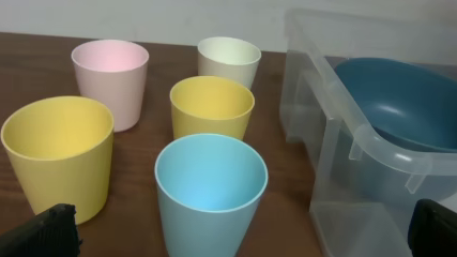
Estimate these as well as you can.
I want to add a text label beside the ribbed yellow cup at column 57, row 133 on its side facing the gripper. Should it go to the left or right of the ribbed yellow cup at column 57, row 133?
Options: right | left
-> right
Sharing only one half of the picture, left or right, which half would mostly leave out the ribbed yellow cup at column 57, row 133?
Options: right | left
-> right
